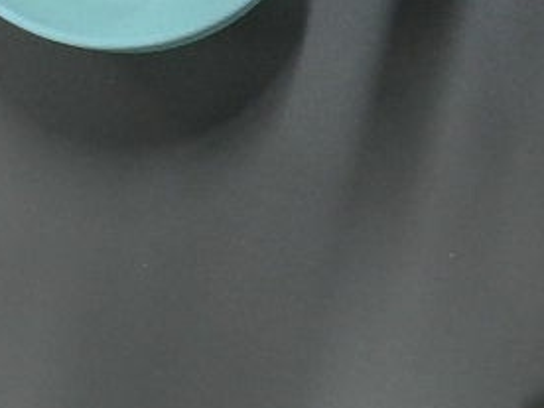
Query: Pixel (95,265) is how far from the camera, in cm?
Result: Approximately 33.7 centimetres
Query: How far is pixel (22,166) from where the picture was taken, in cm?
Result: Approximately 34.3 centimetres
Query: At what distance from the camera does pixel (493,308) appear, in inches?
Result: Approximately 12.8 inches
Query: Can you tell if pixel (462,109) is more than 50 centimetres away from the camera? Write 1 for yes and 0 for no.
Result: 0
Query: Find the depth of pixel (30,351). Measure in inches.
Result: Approximately 13.2 inches
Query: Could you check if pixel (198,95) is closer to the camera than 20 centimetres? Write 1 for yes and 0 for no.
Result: 0
